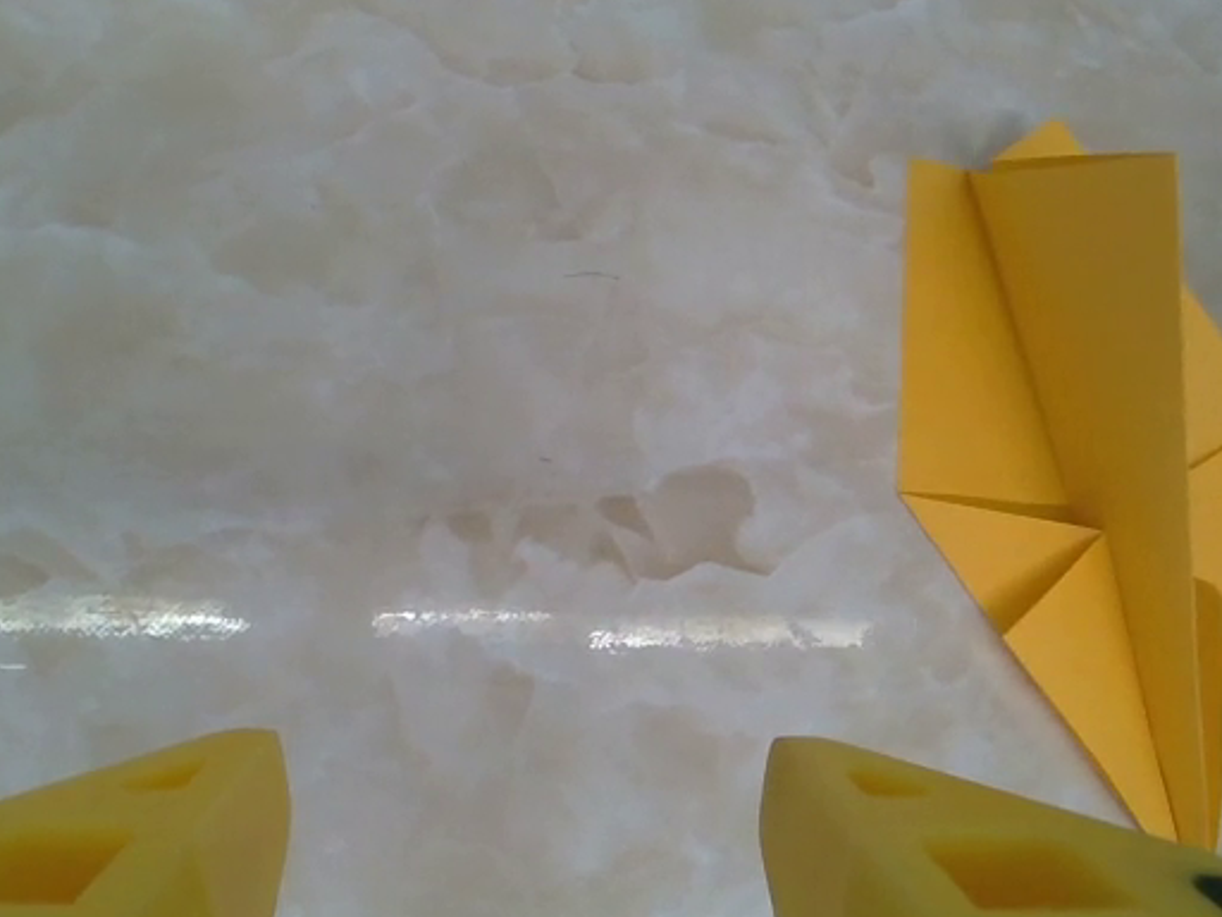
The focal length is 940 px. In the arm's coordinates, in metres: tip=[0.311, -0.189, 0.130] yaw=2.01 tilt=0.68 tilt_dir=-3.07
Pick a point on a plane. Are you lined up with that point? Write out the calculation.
Plane: pixel (1087, 428)
Spot straight below the gripper: (374, 682)
Error right in the image ≈ 0.178 m
Error up in the image ≈ 0.062 m
Image right, in the arm's axes = (cos(yaw), sin(yaw)) = (cos(2.01), sin(2.01)) = (-0.425, 0.905)
Image up, in the arm's axes = (-sin(yaw), cos(yaw)) = (-0.905, -0.425)
Move = error right × image right + error up × image up = 0.178 × (-0.425, 0.905) + 0.062 × (-0.905, -0.425) = (-0.132, 0.135) m
Goal = tip + move = (0.311, -0.189) + (-0.132, 0.135) = (0.179, -0.054) m
Distance to move = √((-0.132)² + 0.135²) = 0.189 m
Lined up (within 0.02 m)? 0.189 ≥ 0.02, so no
